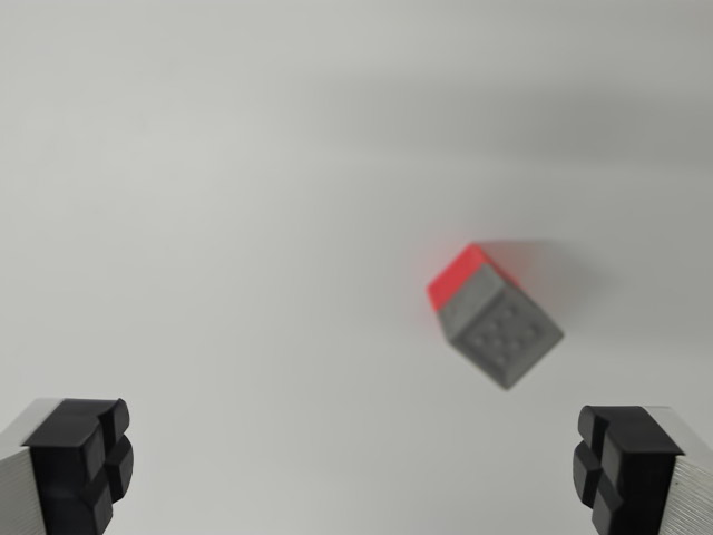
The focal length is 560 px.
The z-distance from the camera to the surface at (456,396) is 49 centimetres.
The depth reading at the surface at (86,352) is 48 centimetres.
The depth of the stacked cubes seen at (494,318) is 36 centimetres.
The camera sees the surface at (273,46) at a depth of 42 centimetres.
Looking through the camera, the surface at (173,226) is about 45 centimetres away.
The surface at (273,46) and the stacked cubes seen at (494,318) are 25 centimetres apart.
